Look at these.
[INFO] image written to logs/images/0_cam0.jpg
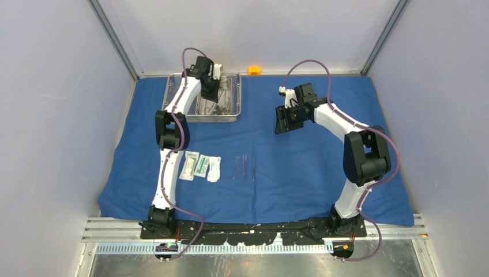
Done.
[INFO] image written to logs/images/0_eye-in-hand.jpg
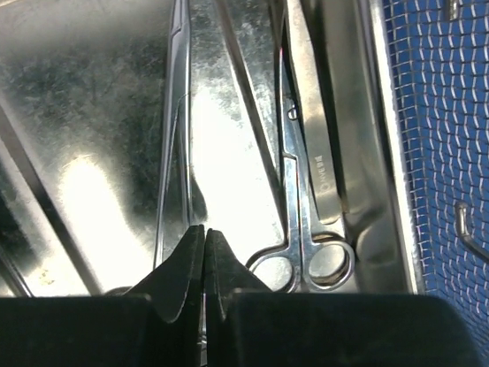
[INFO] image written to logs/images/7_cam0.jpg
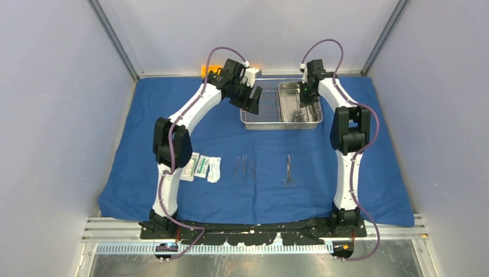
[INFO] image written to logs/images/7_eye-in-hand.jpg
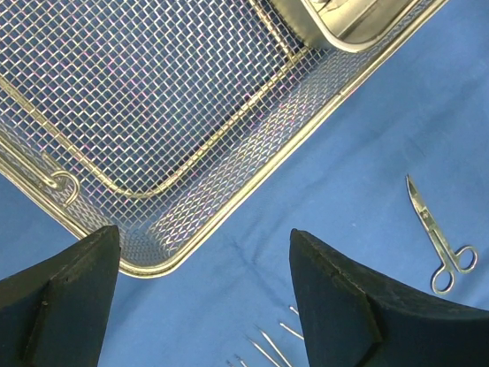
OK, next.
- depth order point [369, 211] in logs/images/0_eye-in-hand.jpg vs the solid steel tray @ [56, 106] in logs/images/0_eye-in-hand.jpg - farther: point [369, 211] in logs/images/0_eye-in-hand.jpg
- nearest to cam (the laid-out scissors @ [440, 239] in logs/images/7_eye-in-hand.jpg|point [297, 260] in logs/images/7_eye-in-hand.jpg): point [297, 260] in logs/images/7_eye-in-hand.jpg
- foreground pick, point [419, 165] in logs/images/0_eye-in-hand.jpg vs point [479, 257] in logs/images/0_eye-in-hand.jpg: point [479, 257] in logs/images/0_eye-in-hand.jpg
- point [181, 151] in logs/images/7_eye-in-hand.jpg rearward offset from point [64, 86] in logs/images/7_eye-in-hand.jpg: 3.5 cm
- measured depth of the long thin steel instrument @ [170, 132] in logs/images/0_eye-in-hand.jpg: 14.9 cm
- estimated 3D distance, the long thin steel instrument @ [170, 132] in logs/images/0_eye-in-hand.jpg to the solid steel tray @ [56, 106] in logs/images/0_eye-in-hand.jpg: 4.3 cm
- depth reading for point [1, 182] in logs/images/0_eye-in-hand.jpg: 13.8 cm
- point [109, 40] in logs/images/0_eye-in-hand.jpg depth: 13.2 cm
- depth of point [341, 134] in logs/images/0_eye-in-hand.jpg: 16.5 cm
